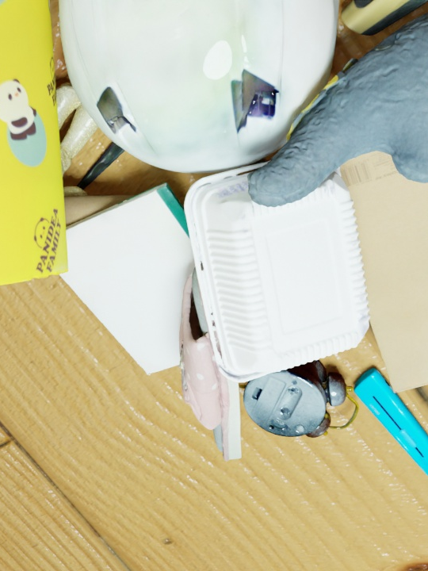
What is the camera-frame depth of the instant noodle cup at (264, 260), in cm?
57.5
